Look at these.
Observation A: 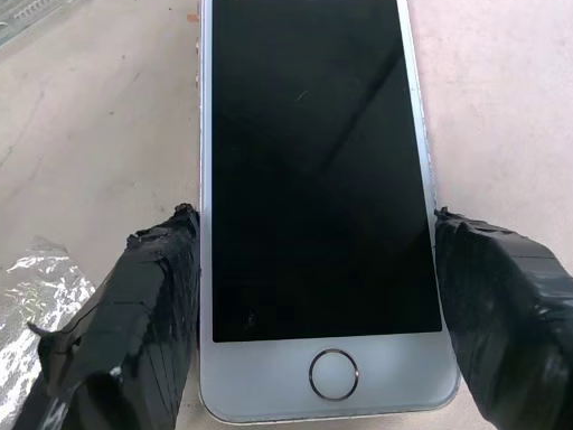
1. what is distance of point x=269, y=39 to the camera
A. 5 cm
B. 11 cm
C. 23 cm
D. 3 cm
B
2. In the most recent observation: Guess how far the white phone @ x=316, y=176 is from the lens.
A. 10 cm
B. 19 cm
A
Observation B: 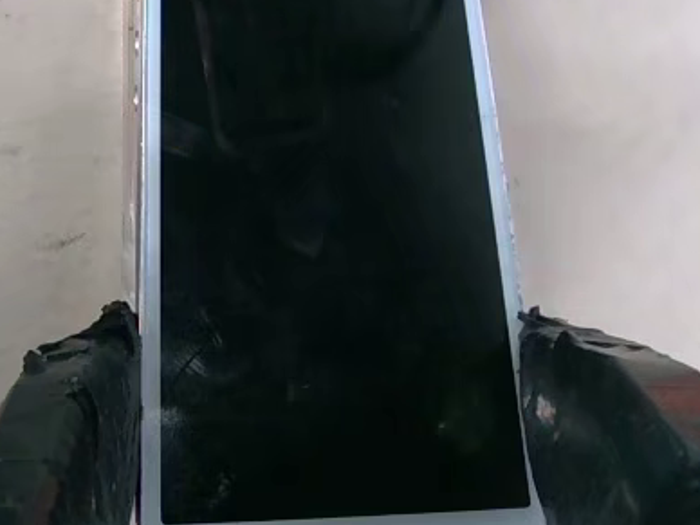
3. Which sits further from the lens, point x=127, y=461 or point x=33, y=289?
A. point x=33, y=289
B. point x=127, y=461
A
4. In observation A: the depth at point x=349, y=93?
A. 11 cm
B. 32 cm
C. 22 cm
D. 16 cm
A
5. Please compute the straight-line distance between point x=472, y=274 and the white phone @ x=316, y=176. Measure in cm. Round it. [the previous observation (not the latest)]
4 cm
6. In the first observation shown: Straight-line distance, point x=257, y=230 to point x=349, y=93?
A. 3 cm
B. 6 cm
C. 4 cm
C
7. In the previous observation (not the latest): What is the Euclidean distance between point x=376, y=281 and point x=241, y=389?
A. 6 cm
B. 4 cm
B
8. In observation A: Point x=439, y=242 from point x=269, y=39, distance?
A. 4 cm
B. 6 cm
B
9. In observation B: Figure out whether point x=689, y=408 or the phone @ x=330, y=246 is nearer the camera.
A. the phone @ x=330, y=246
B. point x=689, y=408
B
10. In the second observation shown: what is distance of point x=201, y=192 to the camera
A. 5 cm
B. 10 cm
B
